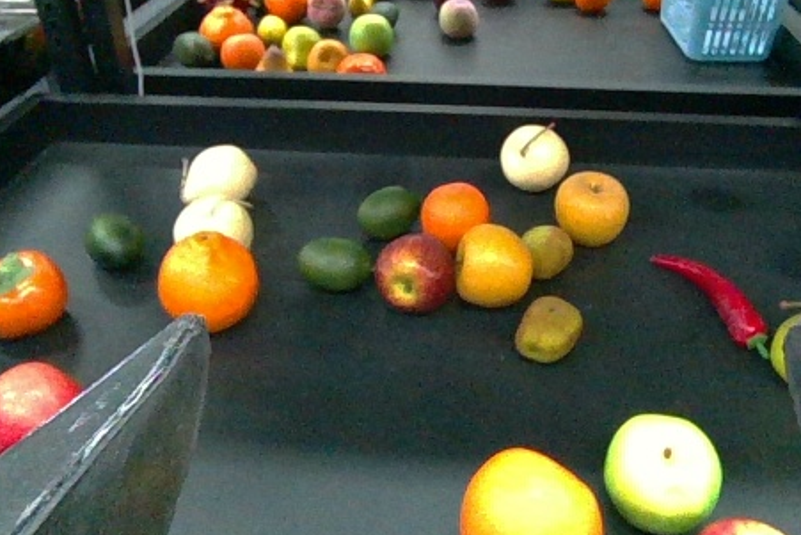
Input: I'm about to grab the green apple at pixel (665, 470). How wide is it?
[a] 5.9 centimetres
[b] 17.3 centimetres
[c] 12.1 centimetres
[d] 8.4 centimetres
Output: d
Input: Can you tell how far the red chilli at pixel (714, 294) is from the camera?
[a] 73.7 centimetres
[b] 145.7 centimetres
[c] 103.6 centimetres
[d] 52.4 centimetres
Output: a
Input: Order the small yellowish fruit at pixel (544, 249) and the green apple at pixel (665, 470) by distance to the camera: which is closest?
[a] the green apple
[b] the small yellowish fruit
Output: a
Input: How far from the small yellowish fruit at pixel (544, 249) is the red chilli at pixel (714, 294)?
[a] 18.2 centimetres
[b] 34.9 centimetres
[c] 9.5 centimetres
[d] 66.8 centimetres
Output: a
